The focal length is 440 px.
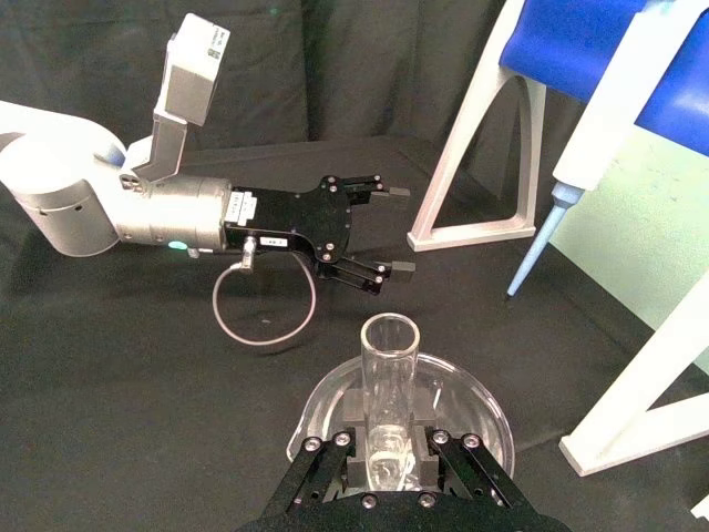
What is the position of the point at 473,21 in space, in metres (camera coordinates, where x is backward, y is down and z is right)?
(-0.696, -0.394, 0.193)

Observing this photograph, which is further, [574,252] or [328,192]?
[574,252]

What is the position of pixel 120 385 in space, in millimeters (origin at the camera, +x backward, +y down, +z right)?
(-347, 95, -187)

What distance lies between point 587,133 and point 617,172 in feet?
1.848

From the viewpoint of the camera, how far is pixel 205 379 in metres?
0.354

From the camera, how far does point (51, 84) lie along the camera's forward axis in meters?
0.613

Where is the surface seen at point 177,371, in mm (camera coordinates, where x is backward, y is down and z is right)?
(-359, 87, -145)

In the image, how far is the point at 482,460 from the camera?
12.8 cm

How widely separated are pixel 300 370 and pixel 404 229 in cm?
24.9

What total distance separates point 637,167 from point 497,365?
53.1 centimetres

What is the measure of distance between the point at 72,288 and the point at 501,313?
43.0cm

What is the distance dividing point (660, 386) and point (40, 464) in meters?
0.403

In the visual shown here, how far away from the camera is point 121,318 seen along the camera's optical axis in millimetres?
404

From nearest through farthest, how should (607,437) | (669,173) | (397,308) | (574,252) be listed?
1. (607,437)
2. (397,308)
3. (669,173)
4. (574,252)

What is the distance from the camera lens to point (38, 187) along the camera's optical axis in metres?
0.288

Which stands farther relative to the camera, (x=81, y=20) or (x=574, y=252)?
(x=574, y=252)

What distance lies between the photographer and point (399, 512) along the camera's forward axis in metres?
0.097

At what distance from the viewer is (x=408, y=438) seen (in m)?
0.145

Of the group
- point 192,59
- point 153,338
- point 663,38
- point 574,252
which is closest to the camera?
point 192,59

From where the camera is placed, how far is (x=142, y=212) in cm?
31.5

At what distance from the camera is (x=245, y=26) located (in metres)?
0.621

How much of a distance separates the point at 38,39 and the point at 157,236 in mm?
465

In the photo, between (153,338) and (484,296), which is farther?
(484,296)
